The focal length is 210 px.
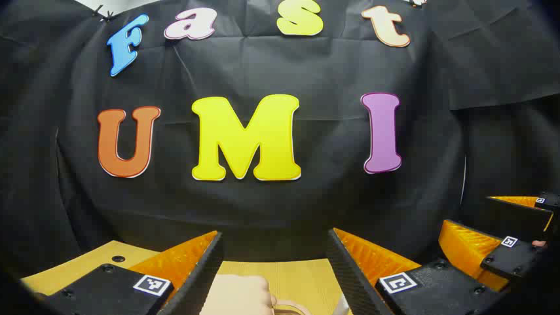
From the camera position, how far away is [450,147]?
2.005ft

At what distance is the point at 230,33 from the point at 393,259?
79.4 cm

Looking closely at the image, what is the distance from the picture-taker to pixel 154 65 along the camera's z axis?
58.0 cm

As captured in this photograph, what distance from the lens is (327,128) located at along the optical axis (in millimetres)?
612

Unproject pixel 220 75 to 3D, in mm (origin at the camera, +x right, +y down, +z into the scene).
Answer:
(-193, -296, 599)

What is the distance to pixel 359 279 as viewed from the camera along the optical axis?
77 millimetres

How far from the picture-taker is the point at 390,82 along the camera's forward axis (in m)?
0.622

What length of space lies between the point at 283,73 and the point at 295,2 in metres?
0.400

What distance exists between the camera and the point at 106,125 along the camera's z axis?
1.877ft

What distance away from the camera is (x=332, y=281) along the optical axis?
0.478m

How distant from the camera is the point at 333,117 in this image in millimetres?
614

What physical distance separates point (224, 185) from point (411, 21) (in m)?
1.105

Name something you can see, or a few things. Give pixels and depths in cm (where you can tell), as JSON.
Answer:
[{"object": "wooden tabletop", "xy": [306, 279], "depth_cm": 50.5}, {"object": "white tube", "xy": [338, 314]}]

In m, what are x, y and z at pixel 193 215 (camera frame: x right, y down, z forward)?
(-0.274, 0.213, 0.600)

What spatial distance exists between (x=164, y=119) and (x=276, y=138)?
0.374 metres
